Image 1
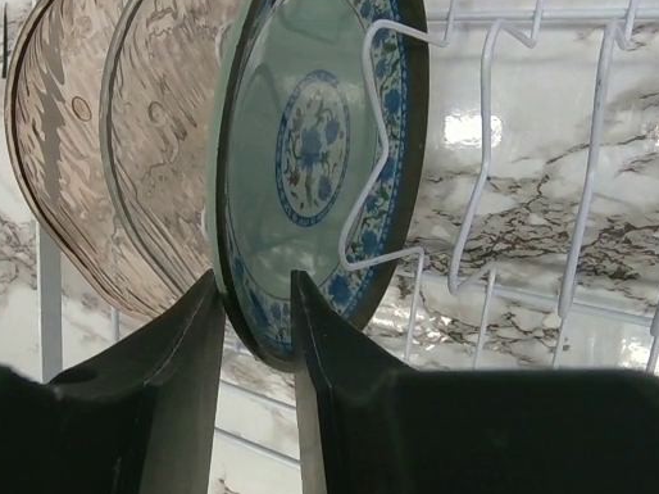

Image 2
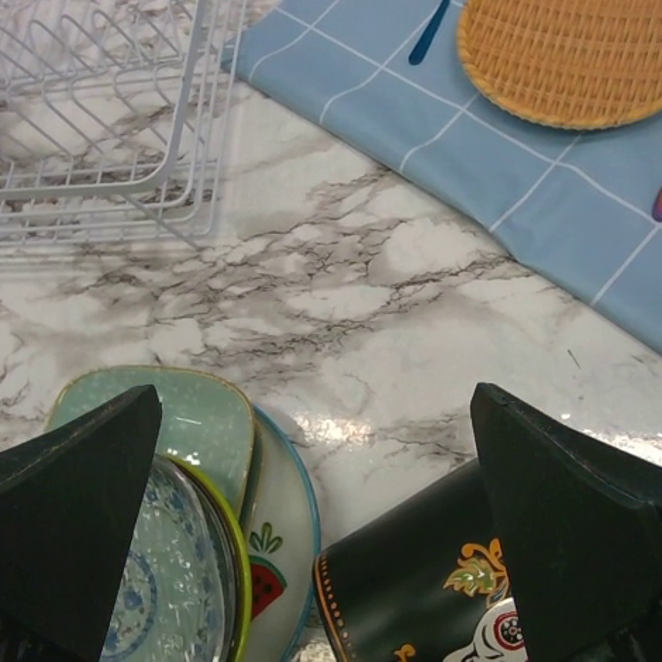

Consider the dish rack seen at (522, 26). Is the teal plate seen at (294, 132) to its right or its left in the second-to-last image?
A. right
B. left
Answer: B.
